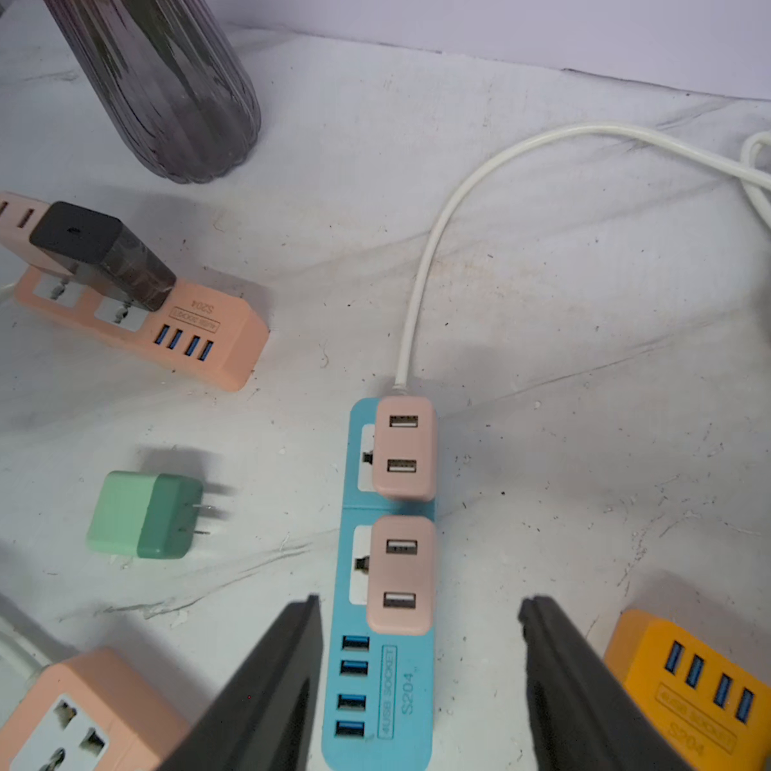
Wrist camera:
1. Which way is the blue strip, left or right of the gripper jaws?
The blue strip is positioned to the gripper's left.
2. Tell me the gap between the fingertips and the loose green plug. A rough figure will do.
Right now, the loose green plug is 20 cm from the gripper tips.
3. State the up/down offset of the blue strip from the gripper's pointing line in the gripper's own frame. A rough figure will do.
The up/down move of the end effector in its own frame that lines it up with the blue strip is 12 cm down.
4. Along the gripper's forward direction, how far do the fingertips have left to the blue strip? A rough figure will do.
The fingertips would draw even with the blue strip after a forward move of 5 cm.
